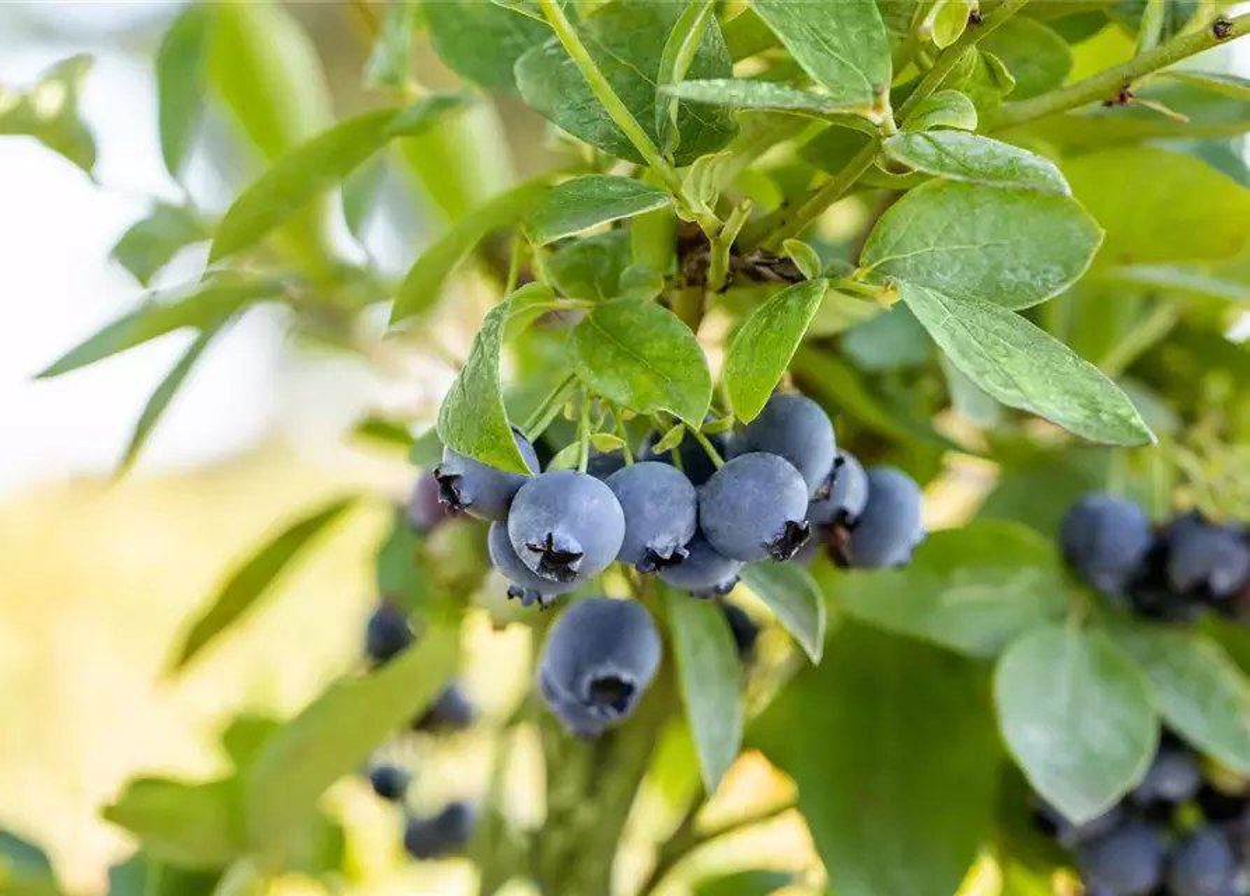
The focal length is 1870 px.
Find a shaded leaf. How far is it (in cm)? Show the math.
Position in the image: (1075, 718)
Edge pixels: (1039, 629), (1110, 807)
Size in pixels = √((1110 − 1039)² + (807 − 629)²) = 192 px
Actual size ≈ 2.9 cm
Depth = focal length × actual size / size in pixels = 1870 × 2.9 / 192 = 28.2 cm
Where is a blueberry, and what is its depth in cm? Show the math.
Position in the image: (598, 662)
Edge pixels: (567, 727), (629, 601)
Size in pixels = √((629 − 567)² + (727 − 601)²) = 140 px
Actual size ≈ 1.8 cm
Depth = focal length × actual size / size in pixels = 1870 × 1.8 / 140 = 24.0 cm
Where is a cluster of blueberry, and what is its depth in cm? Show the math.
Position in the image: (433, 720)
Edge pixels: (391, 605), (441, 857)
Size in pixels = √((441 − 391)² + (857 − 605)²) = 257 px
Actual size ≈ 5.0 cm
Depth = focal length × actual size / size in pixels = 1870 × 5.0 / 257 = 36.4 cm
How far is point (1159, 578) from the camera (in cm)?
30.6
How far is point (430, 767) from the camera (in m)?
0.375
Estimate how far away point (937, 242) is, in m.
0.206
